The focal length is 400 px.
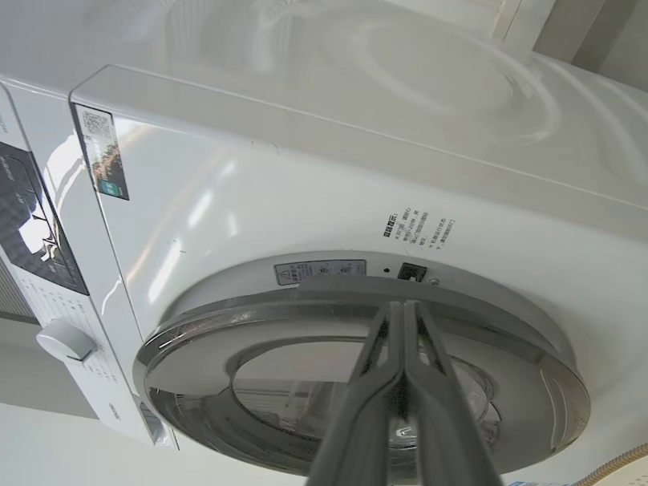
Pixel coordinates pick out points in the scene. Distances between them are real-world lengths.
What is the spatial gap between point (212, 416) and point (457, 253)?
0.333 metres

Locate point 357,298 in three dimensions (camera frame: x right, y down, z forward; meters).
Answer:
(0.022, 0.037, 0.263)

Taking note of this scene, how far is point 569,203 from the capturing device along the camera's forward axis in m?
0.255

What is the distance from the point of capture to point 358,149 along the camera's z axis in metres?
0.267

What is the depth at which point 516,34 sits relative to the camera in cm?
106.5

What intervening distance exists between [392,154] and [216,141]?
0.110 meters

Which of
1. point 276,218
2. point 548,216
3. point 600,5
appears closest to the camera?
point 548,216

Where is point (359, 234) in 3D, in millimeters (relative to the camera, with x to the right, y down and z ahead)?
(26, -6, 290)

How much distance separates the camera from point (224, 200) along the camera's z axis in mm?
293

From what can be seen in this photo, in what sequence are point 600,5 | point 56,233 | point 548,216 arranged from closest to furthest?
1. point 548,216
2. point 56,233
3. point 600,5

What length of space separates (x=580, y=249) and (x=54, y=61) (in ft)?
1.222

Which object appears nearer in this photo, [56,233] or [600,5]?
[56,233]

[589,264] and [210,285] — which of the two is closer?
[589,264]

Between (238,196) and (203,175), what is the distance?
25 mm

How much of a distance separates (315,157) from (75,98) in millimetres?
143

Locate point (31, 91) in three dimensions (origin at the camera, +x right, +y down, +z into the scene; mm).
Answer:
(-171, -88, 266)

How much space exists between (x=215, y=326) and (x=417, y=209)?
6.60 inches

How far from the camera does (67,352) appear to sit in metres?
0.437

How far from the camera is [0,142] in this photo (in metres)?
0.296

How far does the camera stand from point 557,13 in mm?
1010

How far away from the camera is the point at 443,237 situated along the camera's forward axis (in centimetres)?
27.7

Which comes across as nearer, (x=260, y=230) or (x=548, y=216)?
(x=548, y=216)

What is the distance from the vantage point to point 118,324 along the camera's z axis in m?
0.413
